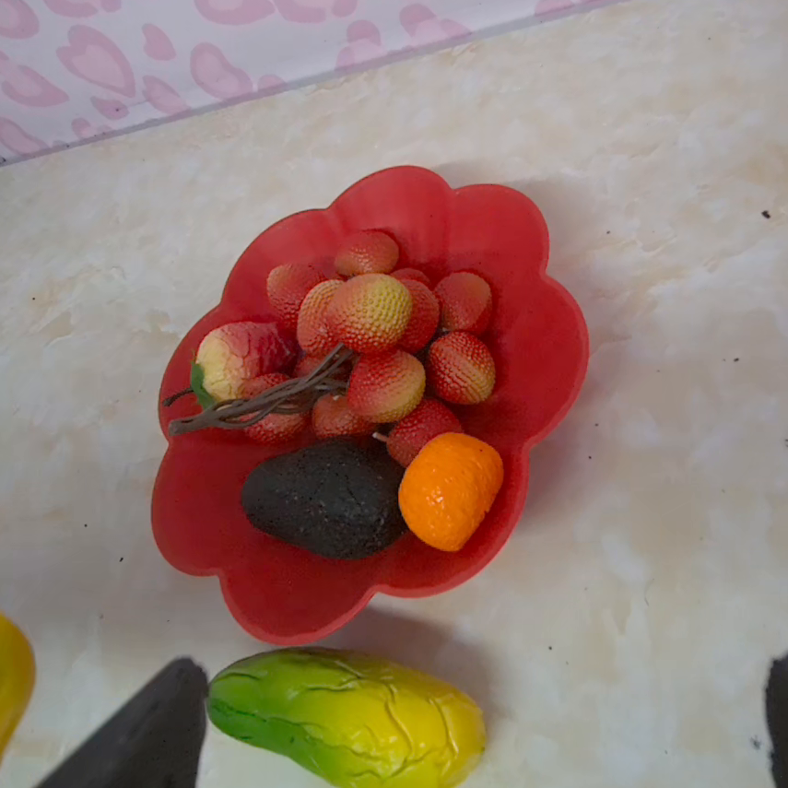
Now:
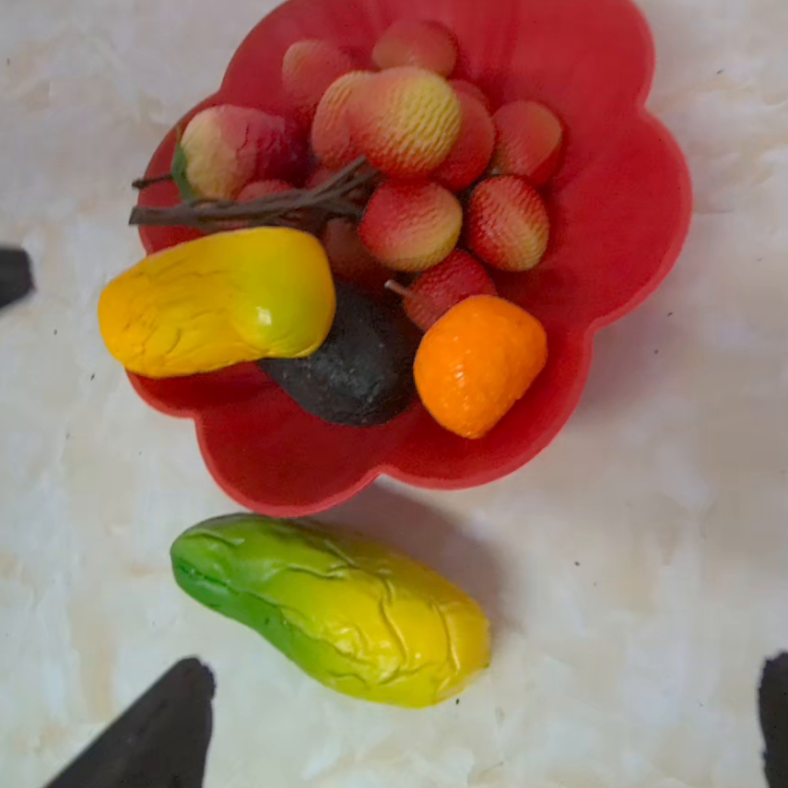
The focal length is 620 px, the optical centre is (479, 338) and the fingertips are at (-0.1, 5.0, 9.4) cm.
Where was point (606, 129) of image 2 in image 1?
[525, 289]
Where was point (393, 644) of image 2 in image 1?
[399, 738]
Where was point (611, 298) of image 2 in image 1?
[546, 417]
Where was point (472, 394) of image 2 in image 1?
[452, 513]
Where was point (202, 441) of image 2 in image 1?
[226, 592]
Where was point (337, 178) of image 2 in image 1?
[323, 363]
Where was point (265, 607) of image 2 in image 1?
[290, 728]
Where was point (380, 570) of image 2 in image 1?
[383, 677]
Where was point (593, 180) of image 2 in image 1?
[522, 327]
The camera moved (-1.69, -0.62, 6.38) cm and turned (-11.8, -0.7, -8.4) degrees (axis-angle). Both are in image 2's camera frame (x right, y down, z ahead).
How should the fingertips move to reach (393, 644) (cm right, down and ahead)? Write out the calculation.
In image 1: (399, 738)
Lens distortion: small, but non-square pixels can throw off triangulation
Depth by eye: about 20.3 cm
Right of the camera: about -2.8 cm
Down from the camera: about 9.4 cm
Offset = (right, down, depth) - fingertips = (-2.8, 9.4, 20.3) - (-0.1, 5.0, 9.4) = (-2.7, 4.4, 10.9) cm
Between the fingers? no
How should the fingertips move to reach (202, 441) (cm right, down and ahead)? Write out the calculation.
In image 1: (226, 592)
Lens distortion: small, but non-square pixels can throw off triangulation
Depth by eye: about 24.2 cm
Right of the camera: about -10.8 cm
Down from the camera: about 3.8 cm
Offset = (right, down, depth) - fingertips = (-10.8, 3.8, 24.2) - (-0.1, 5.0, 9.4) = (-10.7, -1.2, 14.8) cm
Between the fingers? no
